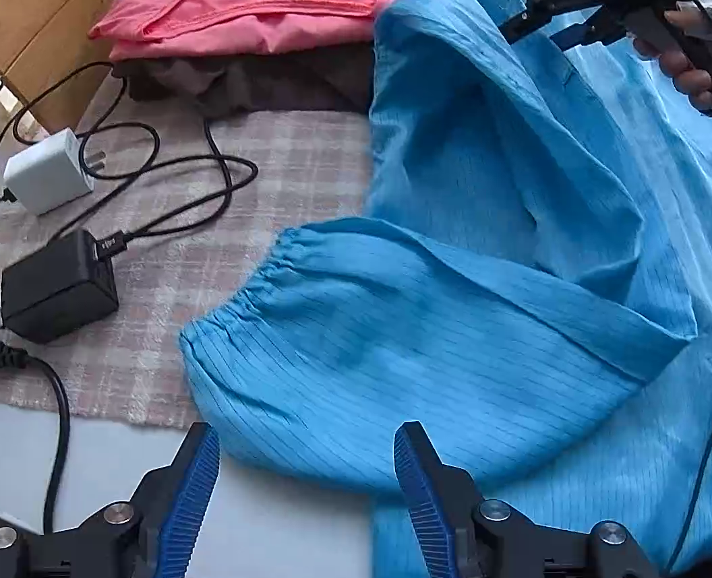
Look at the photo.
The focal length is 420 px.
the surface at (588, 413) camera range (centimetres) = 17.9
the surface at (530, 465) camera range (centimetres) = 17.7
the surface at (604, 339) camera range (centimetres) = 18.7
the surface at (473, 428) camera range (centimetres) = 18.2
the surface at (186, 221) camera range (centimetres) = 24.2
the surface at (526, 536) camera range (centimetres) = 6.4
